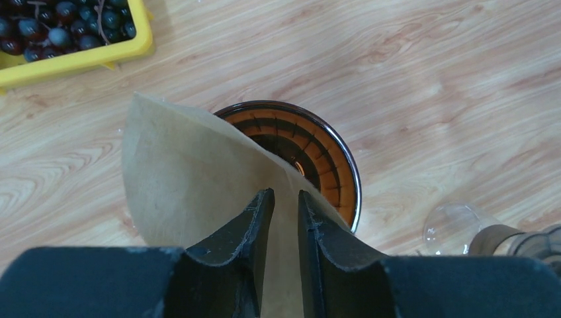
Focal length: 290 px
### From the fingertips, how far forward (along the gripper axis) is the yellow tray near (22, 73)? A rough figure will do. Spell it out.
one hundred fifty-seven millimetres

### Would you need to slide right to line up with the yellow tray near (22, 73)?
no

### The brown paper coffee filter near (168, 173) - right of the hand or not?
no

